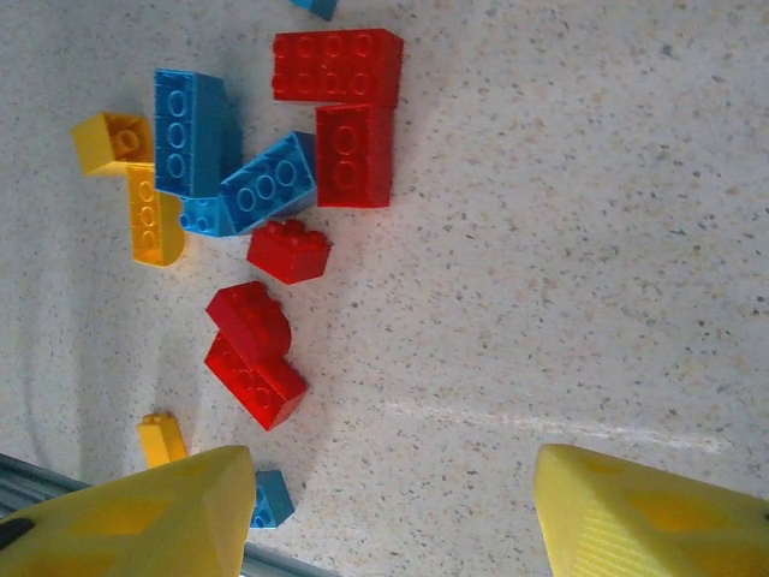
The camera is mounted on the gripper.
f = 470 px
- In the end effector's frame, what is the left/right and up/down move toward the blue brick at (190,99)? No need to be exact.
- 0.11 m left, 0.06 m up
- if the hand moves 0.2 m straight ahead, does it still fall short of the small red lego at (292,253)
Write 1 for yes and 0 for no.
- 0
- L/R offset to the small red lego at (292,253) from the tips? No need to be exact.
- 0.05 m left
- The blue lego at (273,507) — left of the gripper or not? Write 1 for yes and 0 for no.
- 1
- Teleop check — nudging the hand 0.4 m forward, would it still be short of the blue brick at (190,99)? Write 1 for yes and 0 for no.
- 0
- How far in front of the tool tip does the blue lego at (273,507) sit along the gripper's axis, ignoring sideways offset? No need to be exact.
- approx. 0.15 m
